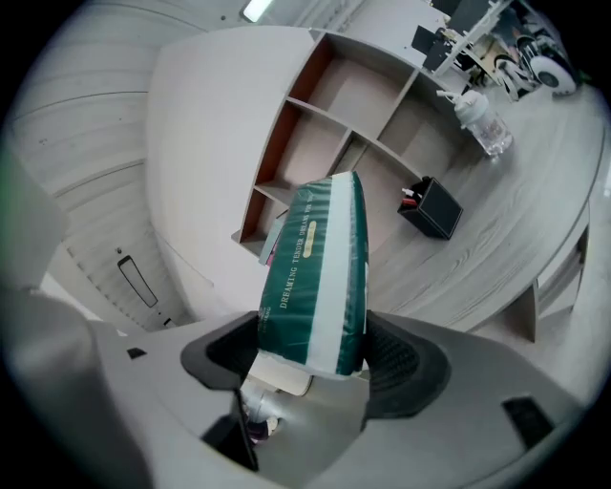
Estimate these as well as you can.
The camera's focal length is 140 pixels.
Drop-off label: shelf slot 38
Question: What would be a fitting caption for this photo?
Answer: A gripper holds a green and white plastic-wrapped pack in front of a desk with shelves.

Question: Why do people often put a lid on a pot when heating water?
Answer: A lid keeps heat and steam in, so the water boils sooner.

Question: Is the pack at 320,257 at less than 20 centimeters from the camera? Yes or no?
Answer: Yes

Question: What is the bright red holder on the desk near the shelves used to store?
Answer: The holder on the desk is black, not bright red, and a small red and white item sticks out of it.

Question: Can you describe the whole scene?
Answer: A wide-angle camera looks past a dark two-fingered gripper that is holding a green and white pack. Beyond it is a wood-grain desk with a shelf unit, a black holder and a clear bottle with a white top. The view is tilted, and a light glows near the top of the image.

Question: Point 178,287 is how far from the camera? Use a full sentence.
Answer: From the viewpoint of this photo, point 178,287 is 227.9 centimeters away.

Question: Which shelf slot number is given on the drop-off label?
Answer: Slot 38.

